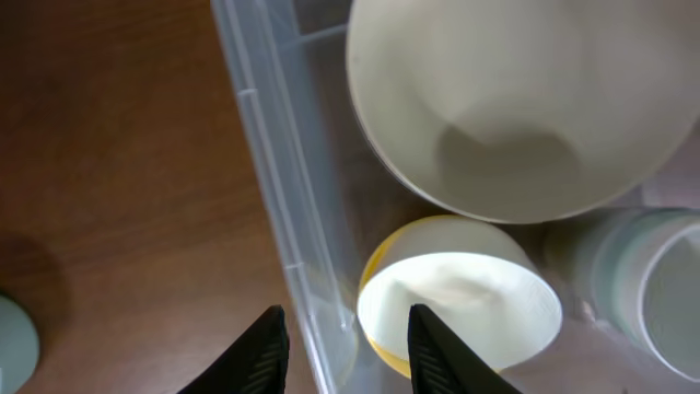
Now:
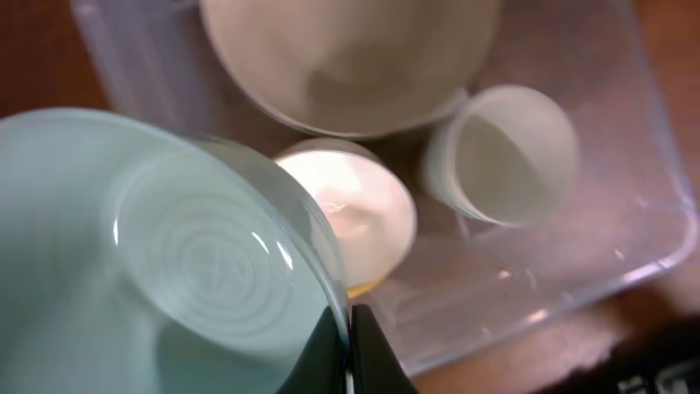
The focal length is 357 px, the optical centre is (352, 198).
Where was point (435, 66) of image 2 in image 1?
[598, 141]
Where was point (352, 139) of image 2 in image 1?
[492, 223]
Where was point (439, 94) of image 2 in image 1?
[604, 183]
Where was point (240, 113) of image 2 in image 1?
[359, 161]
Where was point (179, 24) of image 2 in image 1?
[307, 61]
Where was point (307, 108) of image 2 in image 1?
[438, 176]
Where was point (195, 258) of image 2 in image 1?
out of view
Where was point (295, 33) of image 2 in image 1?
[435, 85]
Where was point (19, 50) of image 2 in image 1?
[154, 80]
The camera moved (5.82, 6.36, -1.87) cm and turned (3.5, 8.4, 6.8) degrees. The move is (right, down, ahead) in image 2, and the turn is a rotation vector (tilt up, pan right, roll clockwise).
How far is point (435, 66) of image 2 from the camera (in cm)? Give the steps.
Same point in image 1: (598, 141)
Lens distortion: small
Corrected for the turn = (598, 141) rotated by (-3.5, -8.4, -6.8) degrees = (519, 144)
Disparity in x = 519 − 435 = 84 px
Pixels from centre = 519 − 352 = 167 px
Depth = (focal length × move right − pixels from centre × move ahead) / disparity = (357 × 5.82 − 167 × (-1.87)) / 84 = (2077.74 − (-312.29)) / 84 = 2390.03 / 84 = 28.5 cm
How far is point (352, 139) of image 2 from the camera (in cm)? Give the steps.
Same point in image 1: (492, 223)
Lens distortion: small
Corrected for the turn = (492, 223) rotated by (-3.5, -8.4, -6.8) degrees = (438, 230)
Disparity in y = 230 − 139 = 91 px
Pixels from centre = 230 − 198 = 32 px
Depth = (focal length × move down − pixels from centre × move ahead) / disparity = (357 × 6.36 − 32 × (-1.87)) / 91 = (2270.52 − (-59.84)) / 91 = 2330.36 / 91 = 25.6 cm
